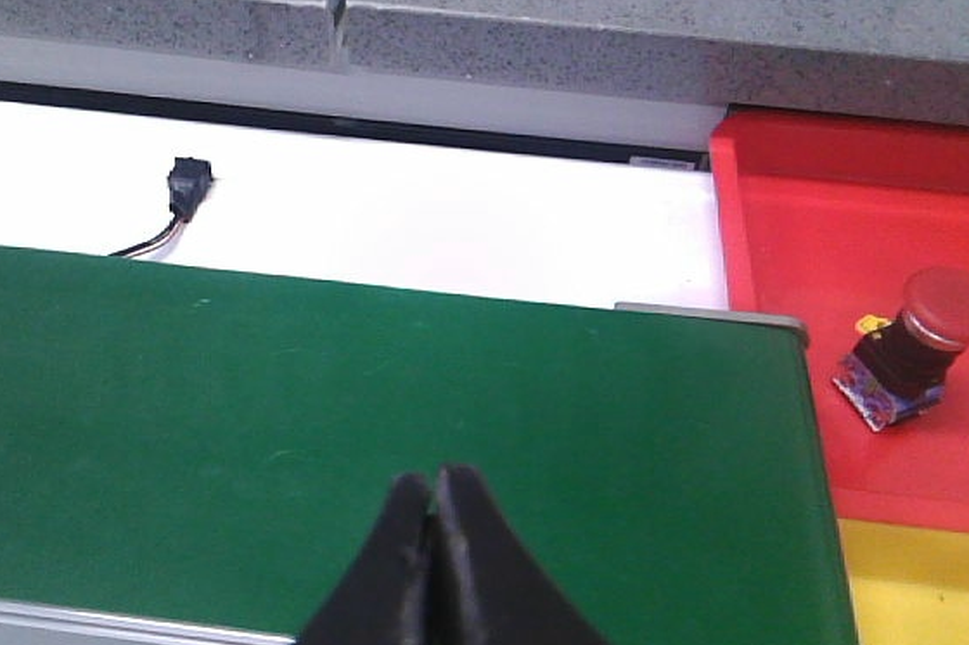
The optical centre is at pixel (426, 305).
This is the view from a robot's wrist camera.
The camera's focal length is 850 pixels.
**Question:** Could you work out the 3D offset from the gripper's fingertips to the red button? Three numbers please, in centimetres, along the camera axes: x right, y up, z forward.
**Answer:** (20.9, 3.5, 23.5)

